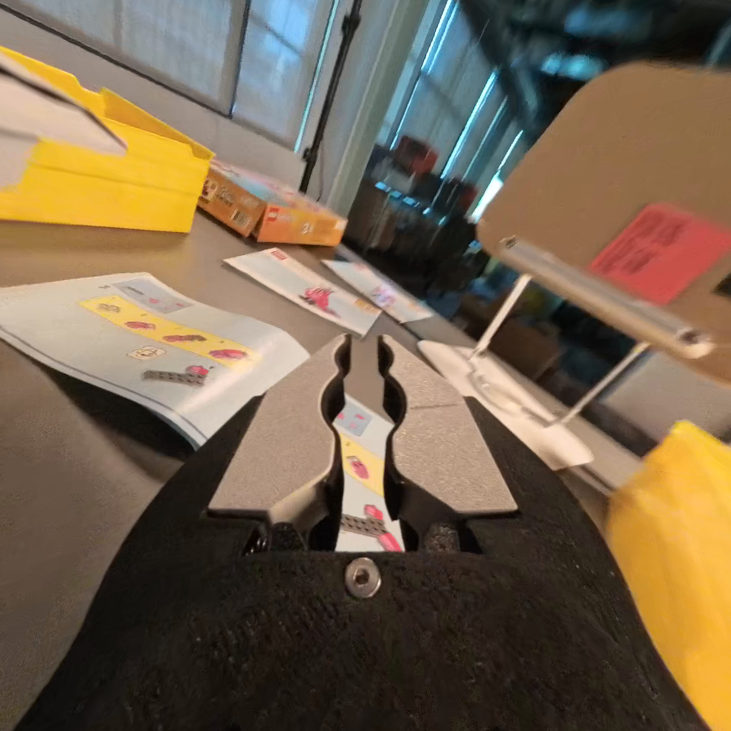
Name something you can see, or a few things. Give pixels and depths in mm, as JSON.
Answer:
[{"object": "tan board", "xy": [593, 158], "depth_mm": 343}]

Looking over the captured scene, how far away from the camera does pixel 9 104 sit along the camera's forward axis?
0.490 ft

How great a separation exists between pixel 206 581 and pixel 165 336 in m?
0.211

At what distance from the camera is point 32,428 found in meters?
0.145

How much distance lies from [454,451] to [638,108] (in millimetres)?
470

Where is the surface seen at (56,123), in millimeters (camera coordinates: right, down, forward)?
(-167, -131, 166)

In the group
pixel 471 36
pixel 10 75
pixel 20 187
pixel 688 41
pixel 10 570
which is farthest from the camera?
pixel 471 36

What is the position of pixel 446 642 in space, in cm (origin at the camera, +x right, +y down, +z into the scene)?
(1.2, 3.9, 4.3)

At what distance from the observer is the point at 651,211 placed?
0.305 m

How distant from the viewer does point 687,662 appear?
0.131 metres

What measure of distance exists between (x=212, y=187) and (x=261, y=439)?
21.07 inches

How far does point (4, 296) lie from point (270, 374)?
175 millimetres

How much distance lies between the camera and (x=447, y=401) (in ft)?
0.306

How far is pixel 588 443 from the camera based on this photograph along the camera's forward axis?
42.5cm

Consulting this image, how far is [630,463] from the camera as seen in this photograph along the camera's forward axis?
42.6 centimetres

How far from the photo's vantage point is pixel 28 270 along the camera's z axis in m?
0.226

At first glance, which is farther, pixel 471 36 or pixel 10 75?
pixel 471 36

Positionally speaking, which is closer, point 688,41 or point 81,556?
point 81,556
